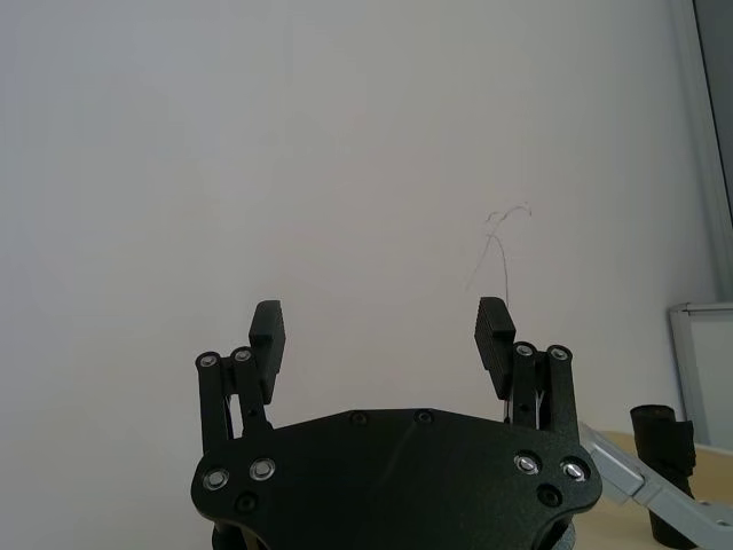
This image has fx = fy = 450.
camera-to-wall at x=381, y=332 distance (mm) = 527
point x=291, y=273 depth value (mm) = 463
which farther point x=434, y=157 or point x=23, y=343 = point x=434, y=157
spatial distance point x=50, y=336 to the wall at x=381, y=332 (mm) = 320
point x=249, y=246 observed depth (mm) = 438
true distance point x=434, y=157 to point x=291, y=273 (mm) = 261
